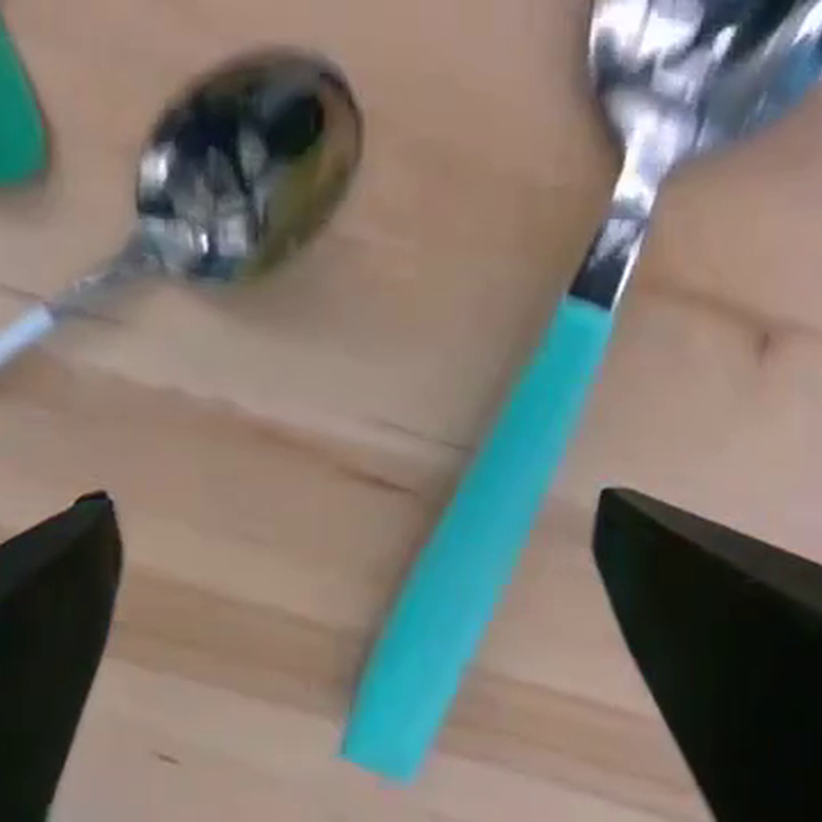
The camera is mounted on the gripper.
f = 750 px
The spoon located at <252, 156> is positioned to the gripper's left.
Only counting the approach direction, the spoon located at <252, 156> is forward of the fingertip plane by one inch.
